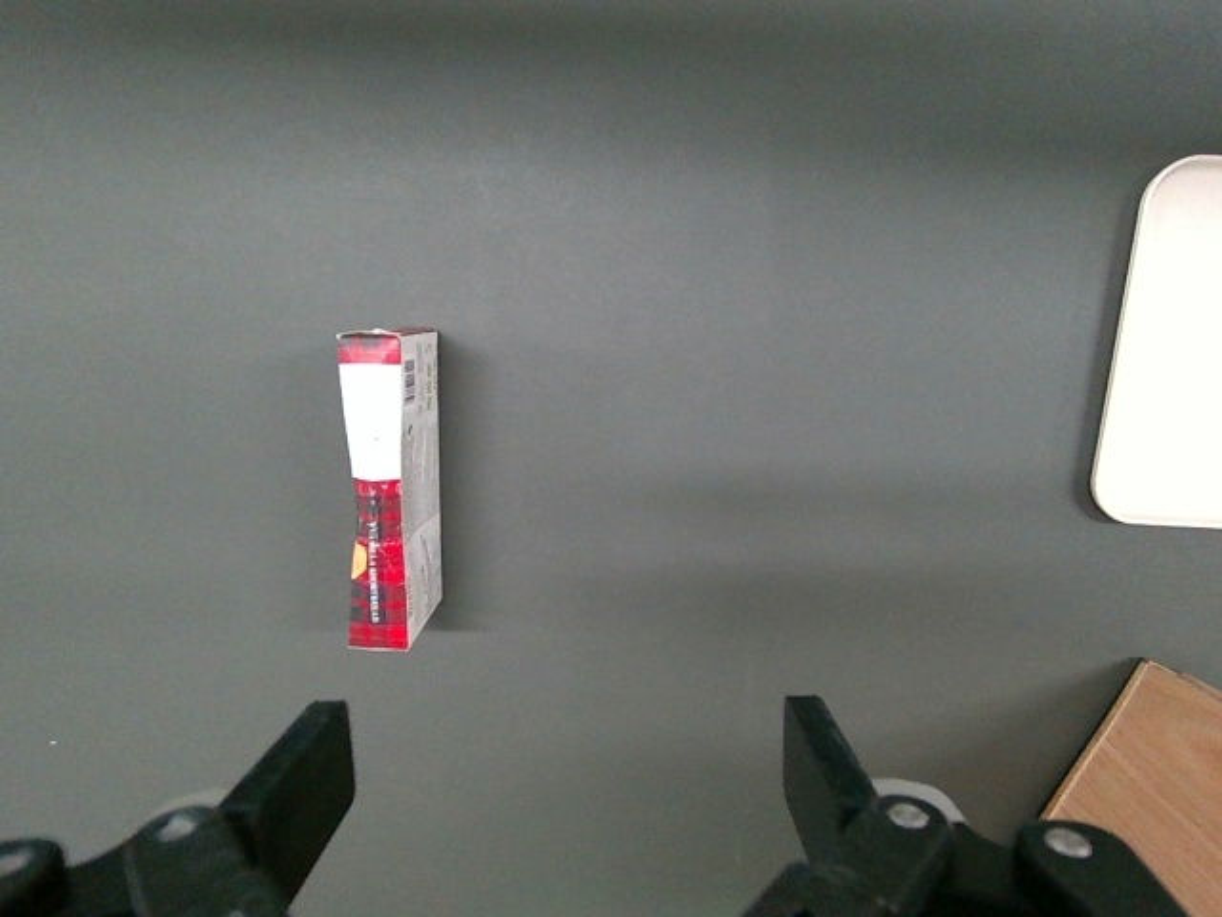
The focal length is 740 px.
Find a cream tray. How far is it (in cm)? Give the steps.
Position in the image: (1169, 344)
Endpoints: (1155, 178), (1155, 526)
Span in the image = 526 - 178 = 348 px
Real span: about 24.8 cm
Distance = focal length * real span / span in the image = 740 * 24.8 / 348 = 52.7 cm
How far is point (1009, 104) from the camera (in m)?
0.494
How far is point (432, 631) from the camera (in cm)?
57.8
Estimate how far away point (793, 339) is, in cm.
52.4
